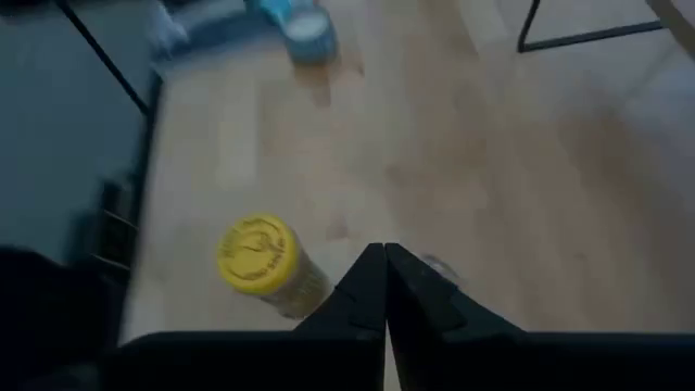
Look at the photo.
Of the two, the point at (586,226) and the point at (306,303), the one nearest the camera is the point at (306,303).
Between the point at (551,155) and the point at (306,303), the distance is 27 cm.
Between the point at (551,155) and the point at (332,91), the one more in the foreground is the point at (551,155).
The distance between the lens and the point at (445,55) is 41 cm.
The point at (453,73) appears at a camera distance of 40 cm.
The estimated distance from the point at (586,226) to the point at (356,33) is 34 cm.
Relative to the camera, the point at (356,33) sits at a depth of 44 cm.
